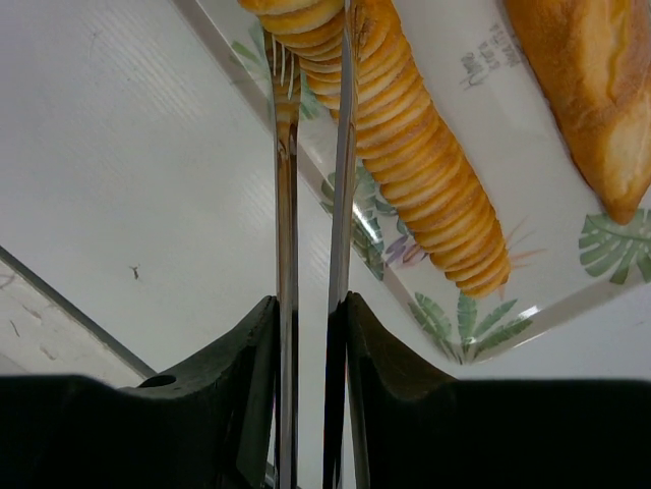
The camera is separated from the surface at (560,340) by 38.1 cm.
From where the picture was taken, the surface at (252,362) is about 8.7 cm away.
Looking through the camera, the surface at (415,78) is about 23.2 cm away.
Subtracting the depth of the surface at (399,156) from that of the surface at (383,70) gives -3.5 cm.
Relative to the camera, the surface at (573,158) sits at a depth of 29.2 cm.
